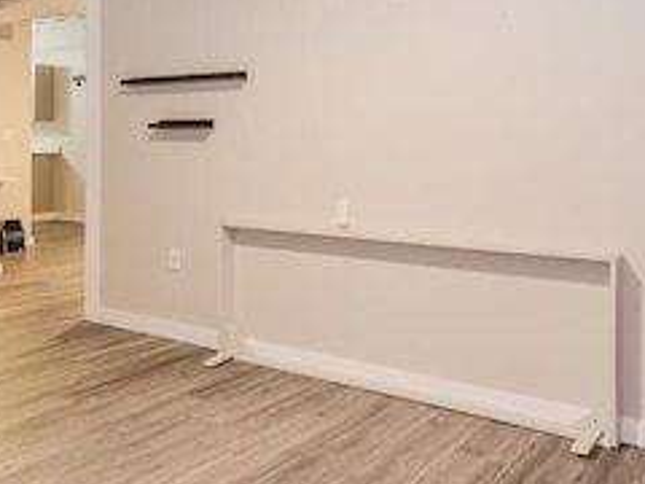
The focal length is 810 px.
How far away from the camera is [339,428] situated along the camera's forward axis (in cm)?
345

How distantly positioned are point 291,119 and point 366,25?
607 millimetres

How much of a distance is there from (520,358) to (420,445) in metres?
0.63

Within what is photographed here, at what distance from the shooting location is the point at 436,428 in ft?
11.6

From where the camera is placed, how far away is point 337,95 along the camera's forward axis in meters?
3.97

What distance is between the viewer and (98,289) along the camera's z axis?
16.3ft

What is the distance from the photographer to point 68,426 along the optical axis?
3254mm

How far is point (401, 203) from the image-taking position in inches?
153

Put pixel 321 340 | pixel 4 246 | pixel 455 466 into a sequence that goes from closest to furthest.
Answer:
pixel 455 466
pixel 321 340
pixel 4 246

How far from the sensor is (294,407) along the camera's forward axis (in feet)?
12.0

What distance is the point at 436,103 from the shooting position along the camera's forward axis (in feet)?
12.2

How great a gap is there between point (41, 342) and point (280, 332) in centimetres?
134

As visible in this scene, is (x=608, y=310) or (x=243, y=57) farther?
(x=243, y=57)

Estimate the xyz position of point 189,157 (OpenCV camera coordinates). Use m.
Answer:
(-0.75, -0.47, 4.52)

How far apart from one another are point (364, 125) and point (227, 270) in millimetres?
1068

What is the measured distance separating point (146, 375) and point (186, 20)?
1.93 meters

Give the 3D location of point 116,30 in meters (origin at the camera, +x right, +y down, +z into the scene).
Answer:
(-1.23, -1.27, 4.68)

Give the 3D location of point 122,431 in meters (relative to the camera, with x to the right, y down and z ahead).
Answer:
(-0.80, 0.74, 3.24)

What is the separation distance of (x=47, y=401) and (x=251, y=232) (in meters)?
1.37

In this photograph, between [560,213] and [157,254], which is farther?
[157,254]

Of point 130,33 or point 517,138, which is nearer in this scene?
point 517,138

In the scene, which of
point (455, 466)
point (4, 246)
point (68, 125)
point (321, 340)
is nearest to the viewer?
point (455, 466)

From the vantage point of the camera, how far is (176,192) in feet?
15.1
